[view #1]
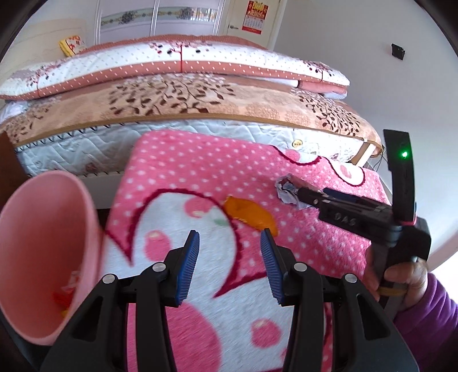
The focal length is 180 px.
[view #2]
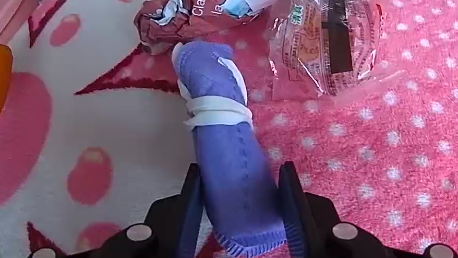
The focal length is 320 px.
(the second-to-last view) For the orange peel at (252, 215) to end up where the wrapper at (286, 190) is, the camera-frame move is 2 in right, 1 in up and 1 in forward.
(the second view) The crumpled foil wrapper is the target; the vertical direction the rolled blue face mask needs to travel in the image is up.
